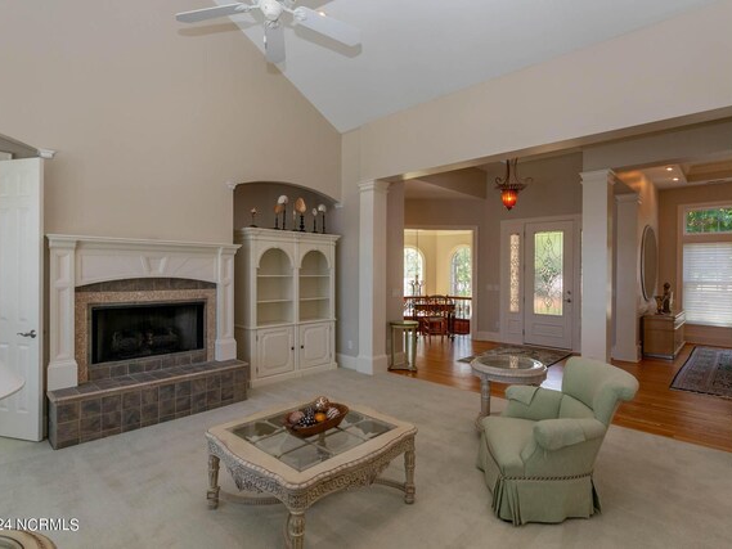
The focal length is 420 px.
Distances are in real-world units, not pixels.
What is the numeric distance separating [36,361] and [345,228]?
12.8ft

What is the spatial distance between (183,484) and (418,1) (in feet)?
14.9

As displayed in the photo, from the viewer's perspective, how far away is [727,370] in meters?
5.90

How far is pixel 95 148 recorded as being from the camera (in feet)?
13.3

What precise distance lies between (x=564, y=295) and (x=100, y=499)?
7444mm

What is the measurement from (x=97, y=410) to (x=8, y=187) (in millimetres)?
2063

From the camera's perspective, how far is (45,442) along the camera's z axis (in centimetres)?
361

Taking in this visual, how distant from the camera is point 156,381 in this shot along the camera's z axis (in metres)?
4.02

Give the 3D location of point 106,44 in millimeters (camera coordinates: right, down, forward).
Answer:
(-2486, -2207, 4081)

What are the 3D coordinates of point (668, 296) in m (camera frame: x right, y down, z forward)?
(5.43, 0.39, 7.36)

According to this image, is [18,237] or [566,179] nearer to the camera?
[18,237]

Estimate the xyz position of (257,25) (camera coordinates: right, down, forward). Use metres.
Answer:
(-1.25, -2.90, 4.90)

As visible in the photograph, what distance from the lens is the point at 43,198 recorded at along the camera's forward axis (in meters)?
3.69

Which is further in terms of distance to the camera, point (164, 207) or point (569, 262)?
point (569, 262)

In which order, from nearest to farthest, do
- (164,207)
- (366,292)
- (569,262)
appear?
(164,207), (366,292), (569,262)

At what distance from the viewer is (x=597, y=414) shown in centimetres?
246

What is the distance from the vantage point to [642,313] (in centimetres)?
706

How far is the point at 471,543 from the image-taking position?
224 cm

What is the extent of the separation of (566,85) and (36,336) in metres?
5.22

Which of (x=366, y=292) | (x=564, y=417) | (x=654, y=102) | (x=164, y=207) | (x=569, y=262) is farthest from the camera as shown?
(x=569, y=262)

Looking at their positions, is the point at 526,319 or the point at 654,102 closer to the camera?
the point at 654,102

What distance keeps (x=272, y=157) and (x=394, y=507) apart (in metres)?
4.36

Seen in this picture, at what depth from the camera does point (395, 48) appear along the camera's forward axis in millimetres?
4598
